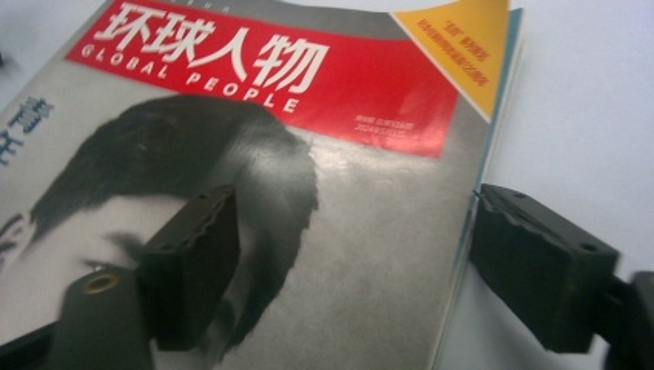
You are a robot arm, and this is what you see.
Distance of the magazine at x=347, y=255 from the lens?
10.3 centimeters.

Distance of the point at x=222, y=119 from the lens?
13.4 centimeters.

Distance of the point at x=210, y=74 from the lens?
14.7 centimeters.

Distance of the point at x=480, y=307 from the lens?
9.5 centimeters.

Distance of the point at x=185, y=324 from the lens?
6.6 centimeters.

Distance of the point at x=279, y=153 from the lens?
12.2 centimeters.

